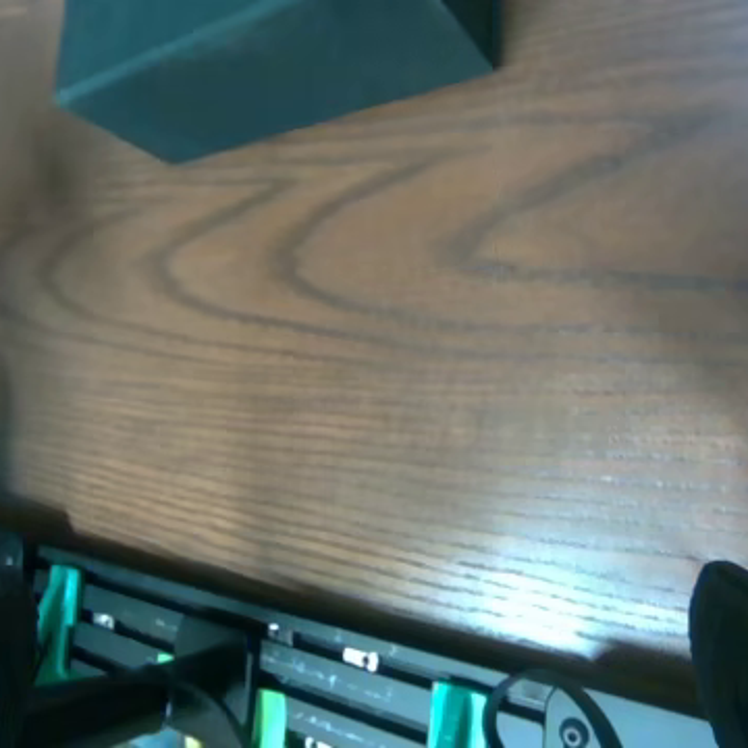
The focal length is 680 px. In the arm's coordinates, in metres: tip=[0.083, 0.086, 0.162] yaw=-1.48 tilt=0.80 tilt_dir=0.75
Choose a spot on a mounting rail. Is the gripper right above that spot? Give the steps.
Mounting rail: pixel (360, 655)
Where the gripper would land: (618, 541)
Offset right in the image ≈ -0.098 m
Offset up in the image ≈ -0.047 m
Image right, in the arm's axes = (cos(yaw), sin(yaw)) = (cos(-1.48), sin(-1.48)) = (0.091, -0.996)
Image up, in the arm's axes = (-sin(yaw), cos(yaw)) = (0.996, 0.091)
Move = offset right × image right + offset up × image up = -0.098 × (0.091, -0.996) + (-0.047) × (0.996, 0.091) = (-0.056, 0.093) m
Target = tip + move = (0.083, 0.086) + (-0.056, 0.093) = (0.027, 0.179) m
Length of the move = √((-0.056)² + 0.093²) = 0.109 m
Lined up (within 0.02 m)? 0.109 ≥ 0.02, so no
